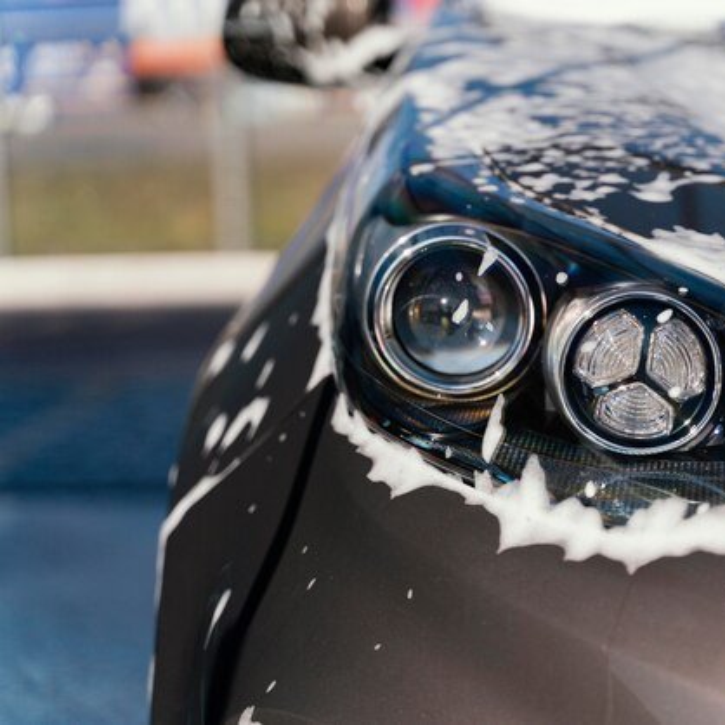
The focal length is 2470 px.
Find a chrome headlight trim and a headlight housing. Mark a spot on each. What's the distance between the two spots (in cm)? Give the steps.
Chrome headlight trim: pixel (385, 313), depth ≈ 181.8 cm
Headlight housing: pixel (595, 375), depth ≈ 177.4 cm
Difference in the image plane ≈ 16.1 cm
Depth difference = 181.8 - 177.4 = 4.4 cm
Total distance = √(difference in the image plane² + depth difference²) = √(16.1² + 4.4²) = 16.7 cm
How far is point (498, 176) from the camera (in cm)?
187.0
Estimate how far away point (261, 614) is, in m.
1.766
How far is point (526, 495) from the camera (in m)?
1.730
